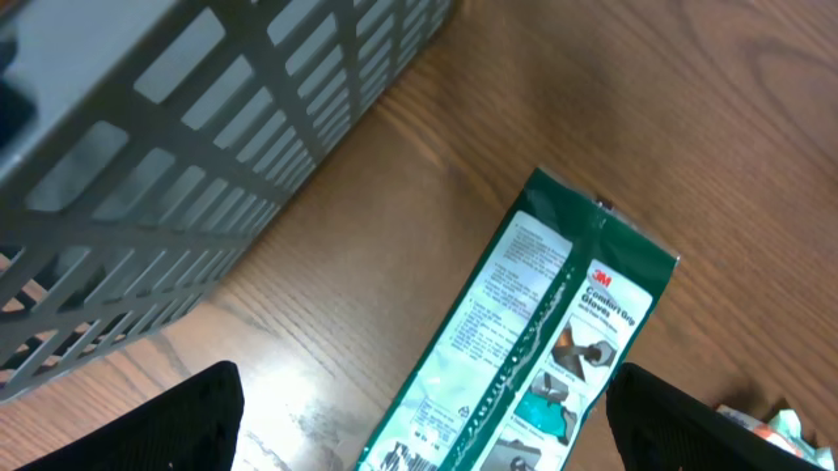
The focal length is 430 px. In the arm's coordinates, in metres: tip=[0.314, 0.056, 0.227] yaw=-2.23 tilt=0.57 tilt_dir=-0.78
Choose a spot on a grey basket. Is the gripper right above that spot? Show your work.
Grey basket: at (155, 168)
Going straight down, the gripper lands at: (396, 313)
Offset right in the picture ≈ -0.076 m
Offset up in the picture ≈ 0.056 m
Picture right, in the arm's axes = (cos(yaw), sin(yaw)) = (cos(-2.23), sin(-2.23)) = (-0.612, -0.790)
Picture up, in the arm's axes = (-sin(yaw), cos(yaw)) = (0.790, -0.612)
Move = offset right · picture right + offset up · picture up = -0.076 · (-0.612, -0.790) + 0.056 · (0.790, -0.612) = (0.091, 0.026) m
New position = tip + move = (0.314, 0.056) + (0.091, 0.026) = (0.405, 0.082) m
Length of the move = √(0.091² + 0.026²) = 0.095 m
Lined up (within 0.02 m)? 0.095 ≥ 0.02, so no
